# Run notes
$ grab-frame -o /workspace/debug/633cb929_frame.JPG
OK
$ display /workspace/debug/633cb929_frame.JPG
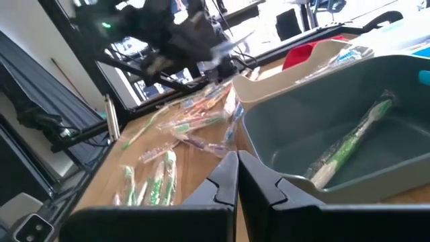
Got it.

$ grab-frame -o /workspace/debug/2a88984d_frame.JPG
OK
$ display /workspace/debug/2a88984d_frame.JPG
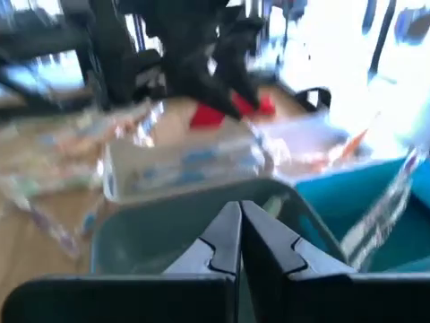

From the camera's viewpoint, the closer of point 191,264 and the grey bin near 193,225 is point 191,264.
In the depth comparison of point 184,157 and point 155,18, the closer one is point 155,18.
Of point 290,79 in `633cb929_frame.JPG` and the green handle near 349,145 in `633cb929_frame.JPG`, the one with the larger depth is point 290,79 in `633cb929_frame.JPG`.
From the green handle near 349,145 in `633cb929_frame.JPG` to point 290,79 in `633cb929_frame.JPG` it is 20.2 centimetres.
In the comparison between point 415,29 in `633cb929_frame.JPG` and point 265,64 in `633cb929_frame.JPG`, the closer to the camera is point 415,29 in `633cb929_frame.JPG`.
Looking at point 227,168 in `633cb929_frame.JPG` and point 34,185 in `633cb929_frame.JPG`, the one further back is point 34,185 in `633cb929_frame.JPG`.
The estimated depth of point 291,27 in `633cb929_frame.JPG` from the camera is 311.5 centimetres.
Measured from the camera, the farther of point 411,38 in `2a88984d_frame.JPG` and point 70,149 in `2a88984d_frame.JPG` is point 411,38 in `2a88984d_frame.JPG`.
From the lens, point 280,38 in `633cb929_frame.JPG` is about 322.0 centimetres away.
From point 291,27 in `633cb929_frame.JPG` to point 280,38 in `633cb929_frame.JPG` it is 19.6 centimetres.
